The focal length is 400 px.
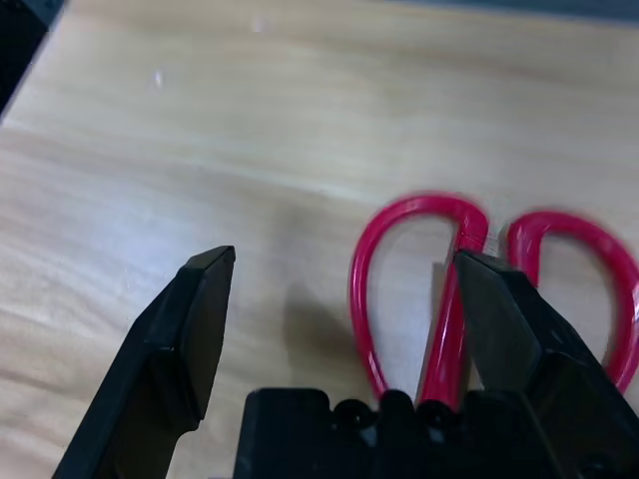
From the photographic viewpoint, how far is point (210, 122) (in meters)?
0.172

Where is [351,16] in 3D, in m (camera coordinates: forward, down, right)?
(0.177, -0.101, 0.015)

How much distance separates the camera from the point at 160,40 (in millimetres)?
190

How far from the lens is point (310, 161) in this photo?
6.28 inches

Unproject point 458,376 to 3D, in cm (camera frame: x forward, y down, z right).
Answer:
(12.7, 4.4, 4.5)

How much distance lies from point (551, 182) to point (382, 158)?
0.203ft

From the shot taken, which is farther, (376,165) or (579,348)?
(376,165)

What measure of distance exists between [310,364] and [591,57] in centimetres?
16.1

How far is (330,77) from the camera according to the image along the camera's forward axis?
0.559ft

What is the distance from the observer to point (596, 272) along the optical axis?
13.2 cm

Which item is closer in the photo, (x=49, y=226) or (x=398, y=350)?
(x=398, y=350)

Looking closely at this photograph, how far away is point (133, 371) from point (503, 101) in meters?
0.157

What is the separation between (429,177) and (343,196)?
0.110 feet

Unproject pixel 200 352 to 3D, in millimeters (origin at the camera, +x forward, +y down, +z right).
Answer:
(90, 26, -27)

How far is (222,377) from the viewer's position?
0.454 ft

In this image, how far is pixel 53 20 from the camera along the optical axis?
24.8cm

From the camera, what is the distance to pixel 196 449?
5.19 inches

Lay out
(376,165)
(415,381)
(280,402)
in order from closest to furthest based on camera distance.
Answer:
(280,402) → (415,381) → (376,165)

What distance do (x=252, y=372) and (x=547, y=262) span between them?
0.358 feet

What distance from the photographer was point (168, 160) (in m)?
0.169

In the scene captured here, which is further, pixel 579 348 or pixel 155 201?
pixel 155 201

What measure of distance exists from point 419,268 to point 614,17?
0.412 ft

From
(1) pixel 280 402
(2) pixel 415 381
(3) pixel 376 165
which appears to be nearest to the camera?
(1) pixel 280 402
